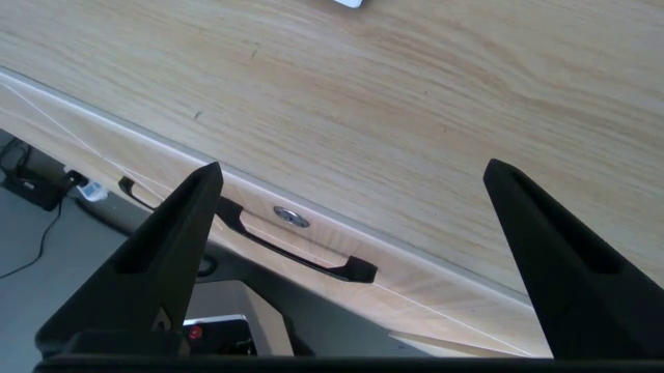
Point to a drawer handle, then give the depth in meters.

column 360, row 270, 0.24 metres

